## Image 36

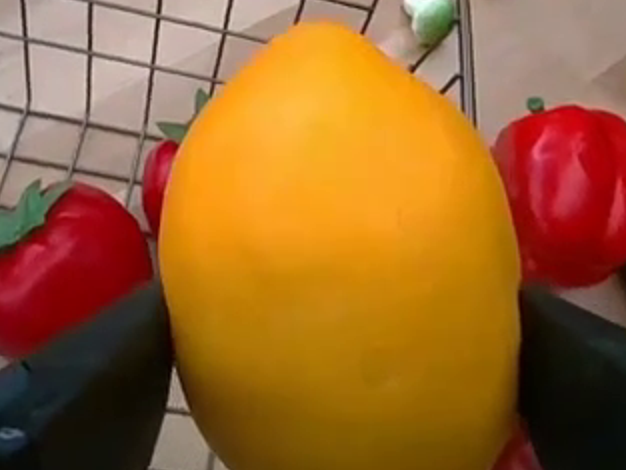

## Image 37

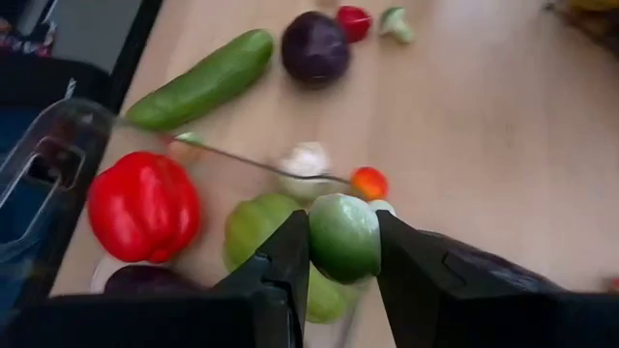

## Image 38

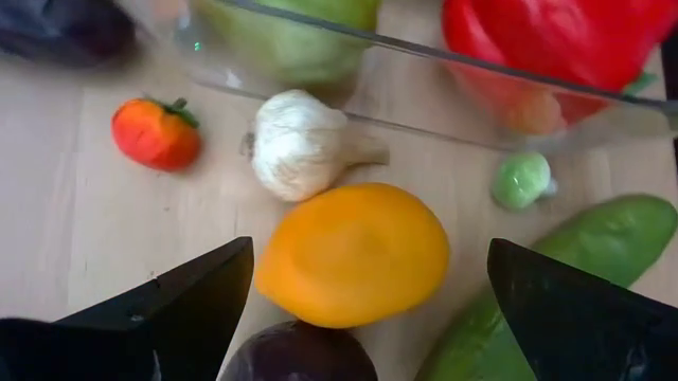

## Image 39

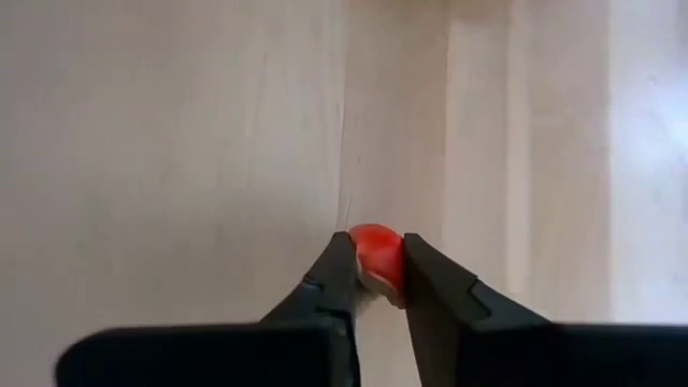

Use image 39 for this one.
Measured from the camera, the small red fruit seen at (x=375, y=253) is 10.0 centimetres away.
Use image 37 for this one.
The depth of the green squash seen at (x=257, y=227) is 21.4 centimetres.
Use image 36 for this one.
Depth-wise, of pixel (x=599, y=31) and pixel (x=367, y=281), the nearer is pixel (x=367, y=281).
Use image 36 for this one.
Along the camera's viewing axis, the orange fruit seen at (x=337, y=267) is 8.2 centimetres out.
